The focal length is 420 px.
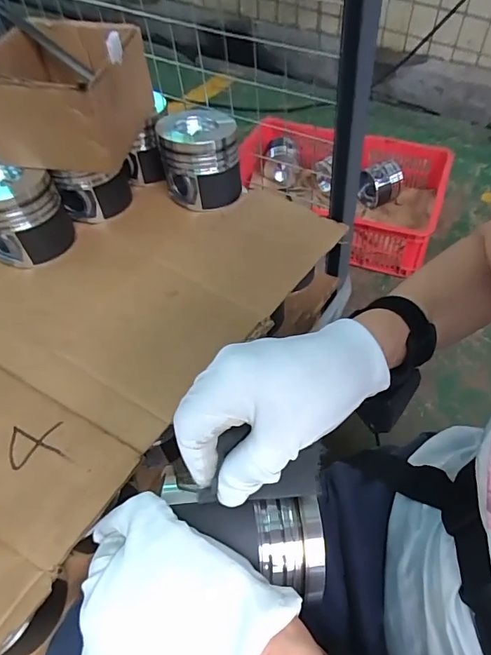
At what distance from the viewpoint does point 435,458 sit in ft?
1.212

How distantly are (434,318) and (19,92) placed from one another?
0.485 metres

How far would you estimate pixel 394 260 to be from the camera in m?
1.127

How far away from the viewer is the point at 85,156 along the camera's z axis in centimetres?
55.5

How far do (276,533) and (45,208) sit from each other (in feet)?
1.665

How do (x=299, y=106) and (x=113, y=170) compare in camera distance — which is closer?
(x=113, y=170)

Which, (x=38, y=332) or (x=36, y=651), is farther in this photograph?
(x=38, y=332)

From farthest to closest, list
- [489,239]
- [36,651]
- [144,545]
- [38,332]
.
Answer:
1. [38,332]
2. [36,651]
3. [489,239]
4. [144,545]

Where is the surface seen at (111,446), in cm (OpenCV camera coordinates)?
(-12.8, 12.1, 41.9)

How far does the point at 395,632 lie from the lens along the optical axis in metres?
0.266

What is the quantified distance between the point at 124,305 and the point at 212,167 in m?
0.238

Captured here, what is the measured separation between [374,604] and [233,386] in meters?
0.217

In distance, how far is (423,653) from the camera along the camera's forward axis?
24.2 centimetres

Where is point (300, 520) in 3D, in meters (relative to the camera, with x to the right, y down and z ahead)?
(0.039, 0.137, 0.276)

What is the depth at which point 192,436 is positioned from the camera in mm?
236

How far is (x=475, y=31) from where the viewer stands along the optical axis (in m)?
1.708

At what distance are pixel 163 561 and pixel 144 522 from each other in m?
0.027

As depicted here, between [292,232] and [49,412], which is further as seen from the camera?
[292,232]

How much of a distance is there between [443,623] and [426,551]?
0.163 ft

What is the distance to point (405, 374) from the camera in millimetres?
309

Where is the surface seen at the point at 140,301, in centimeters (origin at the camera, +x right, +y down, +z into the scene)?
(-12.5, -2.5, 55.5)

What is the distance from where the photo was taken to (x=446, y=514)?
0.291 meters

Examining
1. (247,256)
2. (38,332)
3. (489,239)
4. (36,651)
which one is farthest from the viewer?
(247,256)
